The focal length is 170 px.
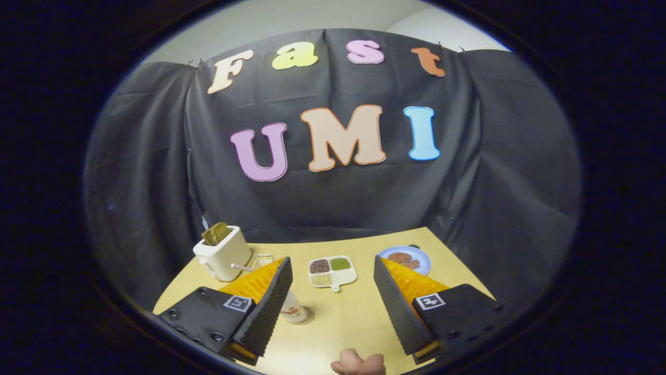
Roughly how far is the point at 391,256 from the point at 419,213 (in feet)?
1.203

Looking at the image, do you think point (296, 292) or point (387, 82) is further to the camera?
point (387, 82)

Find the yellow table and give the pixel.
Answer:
(344, 323)

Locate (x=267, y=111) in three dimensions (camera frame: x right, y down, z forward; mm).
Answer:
(-336, -450, 675)

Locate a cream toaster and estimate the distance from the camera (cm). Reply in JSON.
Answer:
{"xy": [221, 252], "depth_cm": 45.5}

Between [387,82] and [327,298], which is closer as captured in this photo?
[327,298]

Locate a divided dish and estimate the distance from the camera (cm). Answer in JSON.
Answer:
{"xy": [333, 271], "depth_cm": 48.7}

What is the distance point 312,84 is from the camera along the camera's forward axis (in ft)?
2.007

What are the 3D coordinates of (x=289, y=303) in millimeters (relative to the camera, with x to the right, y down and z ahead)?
(-101, 263, 276)

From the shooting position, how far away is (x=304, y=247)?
668 mm

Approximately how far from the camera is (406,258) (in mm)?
499

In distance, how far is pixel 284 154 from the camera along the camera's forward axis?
2.440ft

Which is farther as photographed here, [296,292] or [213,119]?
[213,119]

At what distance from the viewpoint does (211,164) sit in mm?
786

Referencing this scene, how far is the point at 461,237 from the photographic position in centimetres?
83.9

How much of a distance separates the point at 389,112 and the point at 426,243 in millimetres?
646

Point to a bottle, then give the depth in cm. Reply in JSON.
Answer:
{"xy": [295, 312], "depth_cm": 29.3}

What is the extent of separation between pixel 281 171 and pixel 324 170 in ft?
0.677

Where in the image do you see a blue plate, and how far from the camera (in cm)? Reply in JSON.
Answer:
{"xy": [407, 259], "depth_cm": 49.7}

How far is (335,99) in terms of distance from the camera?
2.089 ft

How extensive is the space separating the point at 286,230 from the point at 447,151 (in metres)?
0.956

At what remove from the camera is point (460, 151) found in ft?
2.210
